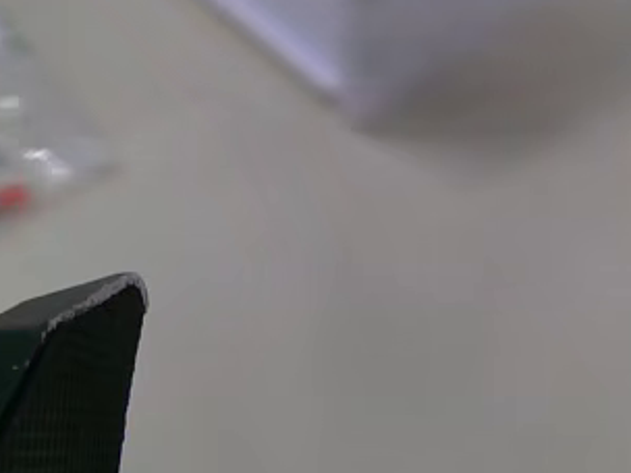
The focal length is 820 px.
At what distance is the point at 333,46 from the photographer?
9.38 inches

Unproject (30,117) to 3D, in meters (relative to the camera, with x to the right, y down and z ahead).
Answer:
(-0.091, -0.038, 0.265)

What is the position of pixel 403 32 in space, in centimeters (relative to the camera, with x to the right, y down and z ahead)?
(2.6, -5.8, 23.2)

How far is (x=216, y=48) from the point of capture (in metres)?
0.28

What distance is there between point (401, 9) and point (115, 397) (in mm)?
160

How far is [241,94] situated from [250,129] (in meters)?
0.01

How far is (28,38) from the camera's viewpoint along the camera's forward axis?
284 millimetres

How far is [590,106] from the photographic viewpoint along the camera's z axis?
0.851 ft

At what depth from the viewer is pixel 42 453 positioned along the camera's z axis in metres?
0.07

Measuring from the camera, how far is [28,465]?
0.07m

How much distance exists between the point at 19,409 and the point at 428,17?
194mm

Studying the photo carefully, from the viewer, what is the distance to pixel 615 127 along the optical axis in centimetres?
25.5

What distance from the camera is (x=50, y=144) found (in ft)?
0.85

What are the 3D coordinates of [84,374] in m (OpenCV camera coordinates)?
(-0.023, 0.013, 0.081)

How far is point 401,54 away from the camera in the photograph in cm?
24.0
